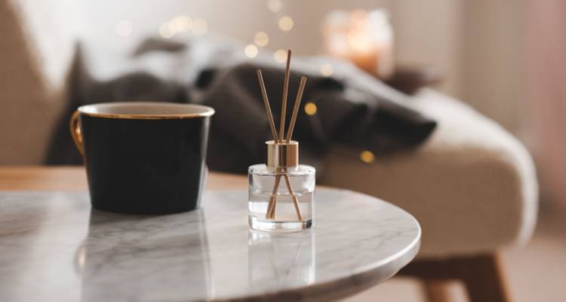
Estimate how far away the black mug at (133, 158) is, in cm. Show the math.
Edges: (70, 130), (209, 130)
True size: about 11.2 cm
Size in the image = 209 - 70 = 139 px
Focal length: about 1180 px
Depth = focal length * true size / size in the image = 1180 * 11.2 / 139 = 95.1 cm
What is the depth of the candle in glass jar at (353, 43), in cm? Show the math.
Edges: (323, 42), (393, 42)
True size: about 16.0 cm
Size in the image = 393 - 323 = 70 px
Depth = focal length * true size / size in the image = 1180 * 16.0 / 70 = 269.7 cm
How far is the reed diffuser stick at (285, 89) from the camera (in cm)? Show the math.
Edges: (288, 49), (281, 141)
True size: about 7.1 cm
Size in the image = sqrt((288 - 281)^2 + (141 - 49)^2) = 92 px
Depth = focal length * true size / size in the image = 1180 * 7.1 / 92 = 91.1 cm
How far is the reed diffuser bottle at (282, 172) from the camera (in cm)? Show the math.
Edges: (289, 50), (288, 231)
True size: about 13.9 cm
Size in the image = sqrt((289 - 288)^2 + (231 - 50)^2) = 181 px
Depth = focal length * true size / size in the image = 1180 * 13.9 / 181 = 90.6 cm
